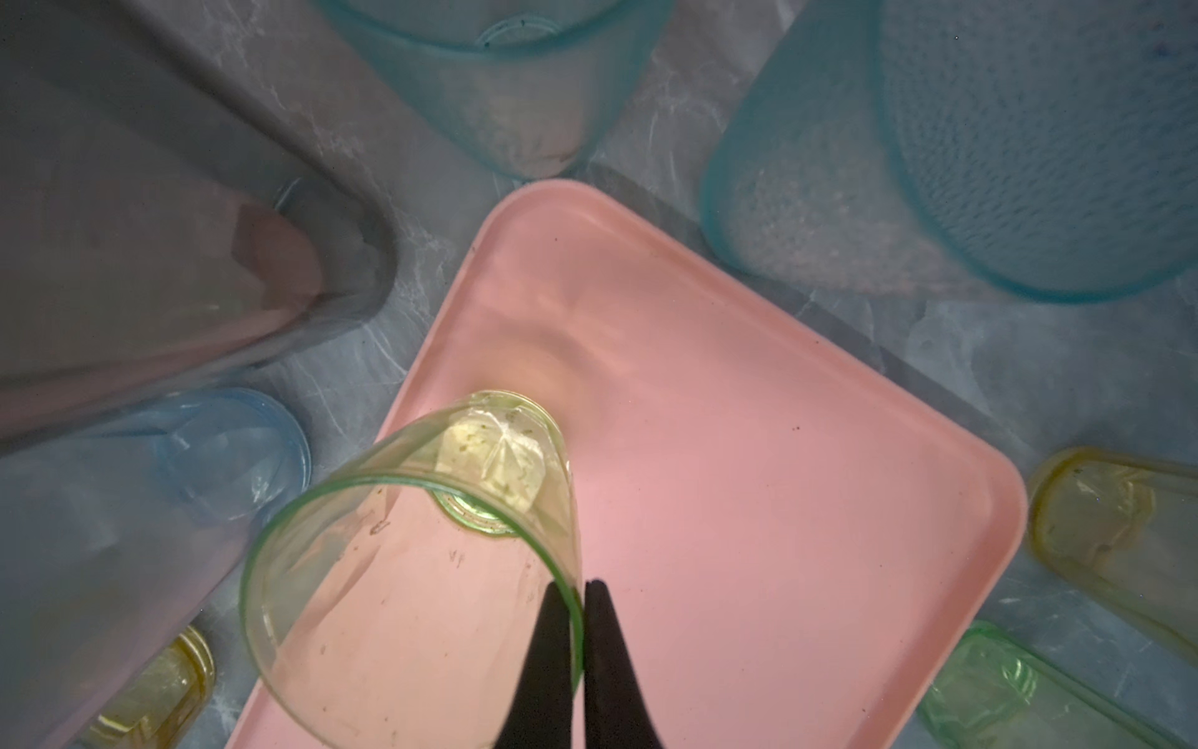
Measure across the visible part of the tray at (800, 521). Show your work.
Physical size: about 27.0 cm
Edge pixels: (429, 335), (938, 668)
Size in pixels = sqrt((938 - 429)^2 + (668 - 335)^2) = 608 px
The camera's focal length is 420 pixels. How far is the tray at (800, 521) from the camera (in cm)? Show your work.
Depth = focal length * physical size / size in pixels = 420 * 27.0 / 608 = 18.7 cm
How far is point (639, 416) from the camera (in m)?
0.183
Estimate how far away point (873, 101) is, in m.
0.064
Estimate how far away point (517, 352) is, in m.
0.176
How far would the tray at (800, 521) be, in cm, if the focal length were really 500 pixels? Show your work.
Depth = focal length * physical size / size in pixels = 500 * 27.0 / 608 = 22.2 cm
